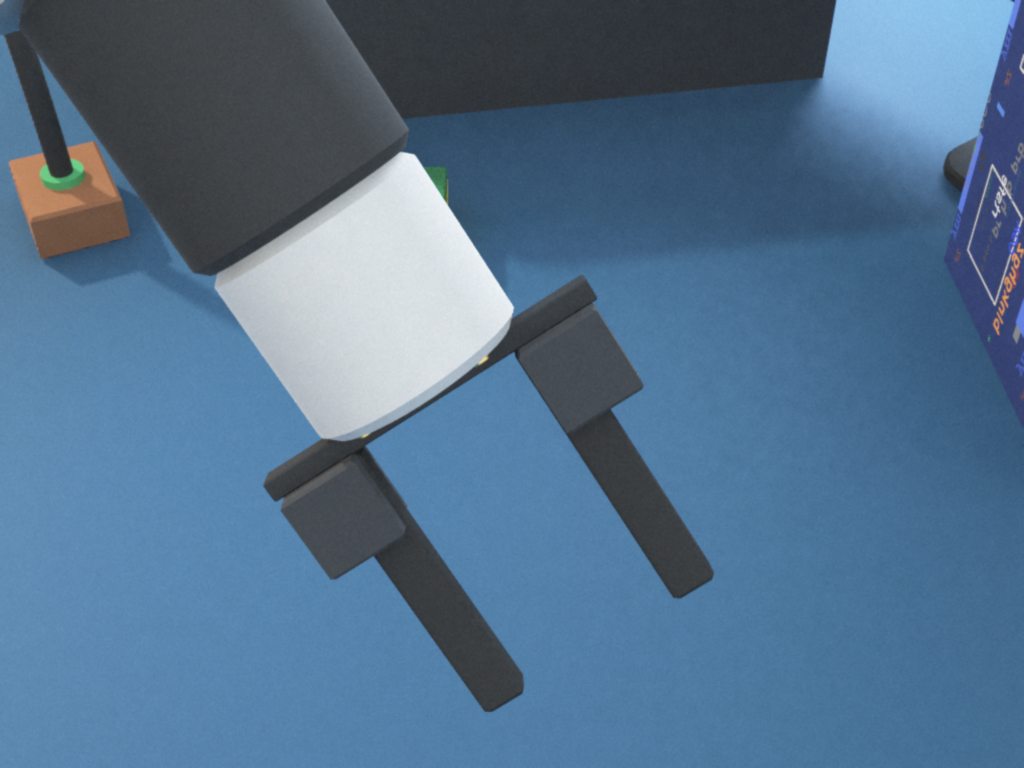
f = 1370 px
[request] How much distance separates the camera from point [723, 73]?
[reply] 90.8 centimetres.
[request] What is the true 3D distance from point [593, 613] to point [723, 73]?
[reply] 44.8 centimetres.
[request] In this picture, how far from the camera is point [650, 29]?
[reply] 87.5 centimetres.
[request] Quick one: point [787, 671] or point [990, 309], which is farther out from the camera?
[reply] Point [990, 309].
